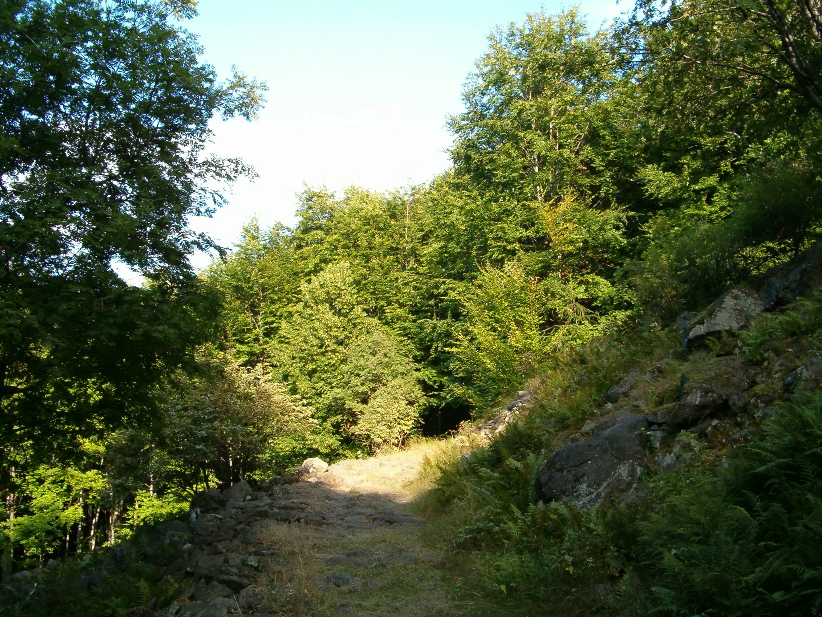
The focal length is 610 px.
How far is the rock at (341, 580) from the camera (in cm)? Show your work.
Edges: (328, 577), (357, 580)
Physical span ≈ 34.9 cm
Span in pixels = √((357 - 328)² + (580 - 577)²) = 29 px
Distance from the camera = focal length × physical span / span in pixels = 610 × 34.9 / 29 = 734.1 cm
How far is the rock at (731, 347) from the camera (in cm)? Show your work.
Edges: (717, 349), (743, 344)
Physical span ≈ 35.9 cm
Span in pixels = √((743 - 717)² + (349 - 344)²) = 26 px
Distance from the camera = focal length × physical span / span in pixels = 610 × 35.9 / 26 = 842.3 cm
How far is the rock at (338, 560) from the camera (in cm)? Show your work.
Edges: (325, 560), (349, 560)
Physical span ≈ 32.5 cm
Span in pixels = 349 - 325 = 24 px
Distance from the camera = focal length × physical span / span in pixels = 610 × 32.5 / 24 = 826.0 cm
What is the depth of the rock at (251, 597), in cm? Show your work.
Edges: (241, 590), (256, 609)
Physical span ≈ 25.2 cm
Span in pixels = √((256 - 241)² + (609 - 590)²) = 24 px
Distance from the camera = focal length × physical span / span in pixels = 610 × 25.2 / 24 = 640.5 cm
